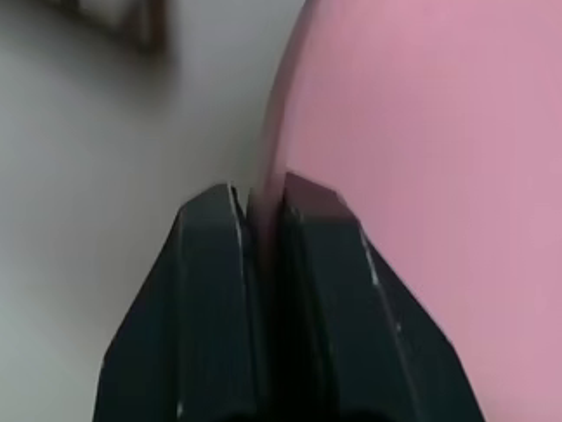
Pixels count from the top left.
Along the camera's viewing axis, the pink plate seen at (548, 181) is 16.1 centimeters out.
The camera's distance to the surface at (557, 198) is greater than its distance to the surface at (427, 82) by 2.3 centimeters.
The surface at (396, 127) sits 13.3 centimeters from the camera.
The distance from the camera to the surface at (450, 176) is 14.1 centimeters.
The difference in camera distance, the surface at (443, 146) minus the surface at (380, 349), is 7.3 centimeters.
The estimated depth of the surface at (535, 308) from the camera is 15.4 centimeters.
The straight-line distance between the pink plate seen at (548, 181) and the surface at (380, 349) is 10.8 centimeters.
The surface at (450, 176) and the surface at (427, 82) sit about 1.9 centimeters from each other.
